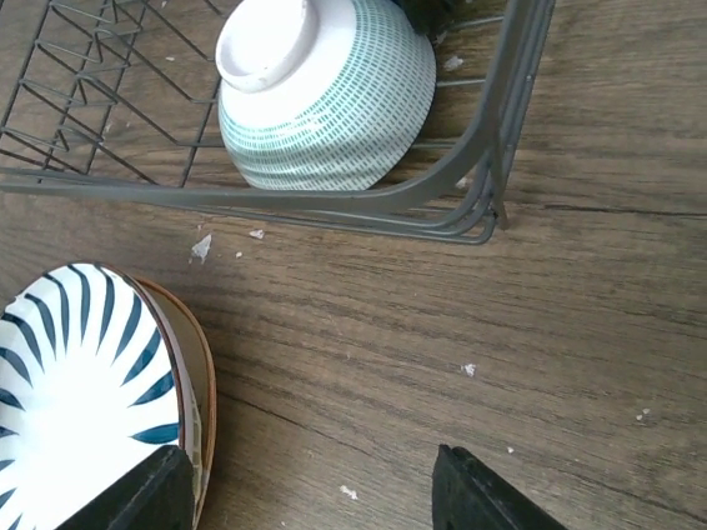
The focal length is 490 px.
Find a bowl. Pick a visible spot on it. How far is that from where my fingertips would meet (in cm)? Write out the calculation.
Where the fingertips would meet: pixel (312, 476), depth ≈ 9.5 cm
Bowl: pixel (327, 90), depth ≈ 19.6 cm
Ahead = object depth − fingertip depth = 19.6 − 9.5 = 10.1 cm
Right of the fingertips ≈ 0.8 cm
Down from the fingertips ≈ -11.9 cm
Straight-line distance = √(ahead² + right² + down²) = √(10.1² + 0.8² + (-11.9)²) = 15.6 cm
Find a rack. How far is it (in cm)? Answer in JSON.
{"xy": [80, 125], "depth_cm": 39.9}
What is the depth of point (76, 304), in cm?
28.8
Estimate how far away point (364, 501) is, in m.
0.217
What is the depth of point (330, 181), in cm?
21.7
